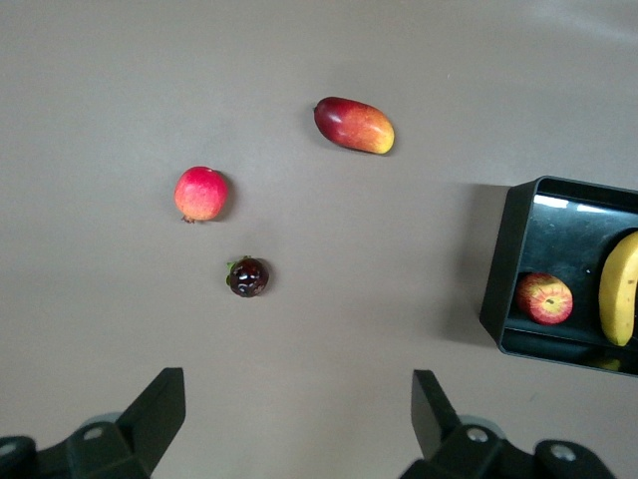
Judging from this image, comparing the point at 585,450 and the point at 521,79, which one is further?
the point at 521,79

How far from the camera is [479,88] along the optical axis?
0.574 metres

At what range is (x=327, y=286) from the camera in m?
0.622

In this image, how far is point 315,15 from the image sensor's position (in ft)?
1.879

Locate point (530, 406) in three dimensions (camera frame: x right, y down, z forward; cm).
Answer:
(34.4, 26.8, 63.2)

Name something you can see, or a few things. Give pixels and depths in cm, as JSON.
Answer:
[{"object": "box", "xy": [503, 280], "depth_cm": 54.3}, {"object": "pinkish-red round fruit", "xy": [200, 194], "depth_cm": 54.6}, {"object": "elongated red-yellow fruit", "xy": [354, 125], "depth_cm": 53.6}, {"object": "dark round fruit", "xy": [247, 277], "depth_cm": 57.5}, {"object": "apple", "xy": [544, 298], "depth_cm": 54.0}, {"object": "banana", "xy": [620, 287], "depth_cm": 55.7}]

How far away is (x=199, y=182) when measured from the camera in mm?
546

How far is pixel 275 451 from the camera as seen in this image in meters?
0.662

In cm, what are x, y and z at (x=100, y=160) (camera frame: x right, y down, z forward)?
(-35.6, -13.4, 61.4)

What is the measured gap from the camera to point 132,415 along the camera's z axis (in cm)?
11.6

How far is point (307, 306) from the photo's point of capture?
628mm

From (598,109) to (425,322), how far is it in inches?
16.26

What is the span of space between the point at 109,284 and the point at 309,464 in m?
0.457

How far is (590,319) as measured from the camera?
23.98 inches

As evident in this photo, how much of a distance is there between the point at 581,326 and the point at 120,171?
0.778m

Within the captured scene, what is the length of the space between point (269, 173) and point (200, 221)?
0.135 meters

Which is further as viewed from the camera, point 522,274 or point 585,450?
point 522,274

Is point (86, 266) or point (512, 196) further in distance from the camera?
point (86, 266)
